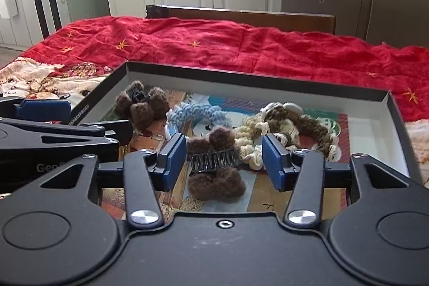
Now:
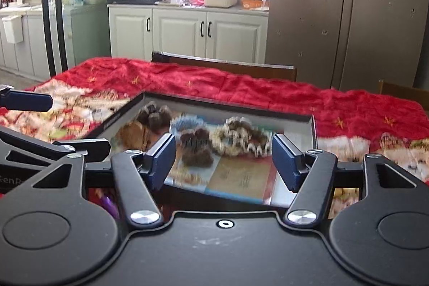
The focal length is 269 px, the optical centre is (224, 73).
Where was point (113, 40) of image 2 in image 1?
[111, 0]
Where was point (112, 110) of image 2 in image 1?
[84, 95]
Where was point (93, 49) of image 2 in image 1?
[90, 11]
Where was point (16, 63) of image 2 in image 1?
[13, 38]
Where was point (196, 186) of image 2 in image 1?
hidden
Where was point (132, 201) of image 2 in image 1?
on the gripper
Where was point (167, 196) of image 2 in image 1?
hidden
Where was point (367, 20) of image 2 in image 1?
out of view
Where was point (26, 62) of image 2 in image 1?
[24, 35]
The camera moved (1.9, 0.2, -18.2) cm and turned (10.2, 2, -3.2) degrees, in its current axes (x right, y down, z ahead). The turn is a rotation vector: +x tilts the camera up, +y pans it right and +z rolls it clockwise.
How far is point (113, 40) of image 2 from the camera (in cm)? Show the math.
In image 1: (111, 0)
Lens distortion: too large to triangulate
Depth ≈ 219.6 cm
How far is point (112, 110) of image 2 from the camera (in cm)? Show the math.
In image 1: (84, 95)
Lens distortion: too large to triangulate
Depth ≈ 49.6 cm
